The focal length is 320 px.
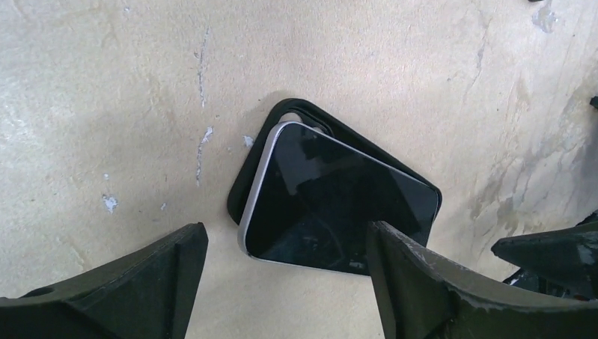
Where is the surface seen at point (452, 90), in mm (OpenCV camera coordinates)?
(111, -57, 231)

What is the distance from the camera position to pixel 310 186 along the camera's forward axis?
7.08 inches

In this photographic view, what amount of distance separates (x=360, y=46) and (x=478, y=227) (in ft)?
0.663

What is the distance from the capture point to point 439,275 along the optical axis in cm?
8.2

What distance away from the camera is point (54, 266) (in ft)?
0.468

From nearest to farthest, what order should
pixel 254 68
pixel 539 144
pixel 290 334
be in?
1. pixel 254 68
2. pixel 290 334
3. pixel 539 144

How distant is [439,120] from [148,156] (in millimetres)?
193

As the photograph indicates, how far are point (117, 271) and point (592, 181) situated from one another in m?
0.490

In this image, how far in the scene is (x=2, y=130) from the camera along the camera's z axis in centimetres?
12.5

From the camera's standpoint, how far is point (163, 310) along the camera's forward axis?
0.336 ft

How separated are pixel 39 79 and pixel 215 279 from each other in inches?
4.85

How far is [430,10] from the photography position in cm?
20.6

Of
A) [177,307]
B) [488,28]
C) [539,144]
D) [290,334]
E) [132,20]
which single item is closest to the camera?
[177,307]

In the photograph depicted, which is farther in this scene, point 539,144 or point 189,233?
point 539,144

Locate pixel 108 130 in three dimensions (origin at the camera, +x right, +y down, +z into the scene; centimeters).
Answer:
(-8.3, -1.7, 14.1)

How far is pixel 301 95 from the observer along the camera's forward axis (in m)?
0.179

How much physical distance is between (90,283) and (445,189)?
0.795 feet

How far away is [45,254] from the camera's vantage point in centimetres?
14.0

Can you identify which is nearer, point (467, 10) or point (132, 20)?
point (132, 20)

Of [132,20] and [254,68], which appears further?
[254,68]

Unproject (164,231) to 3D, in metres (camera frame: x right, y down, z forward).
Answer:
(-0.067, 0.031, 0.161)

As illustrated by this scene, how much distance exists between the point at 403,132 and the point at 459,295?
0.543ft

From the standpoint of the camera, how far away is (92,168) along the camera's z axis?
0.463ft
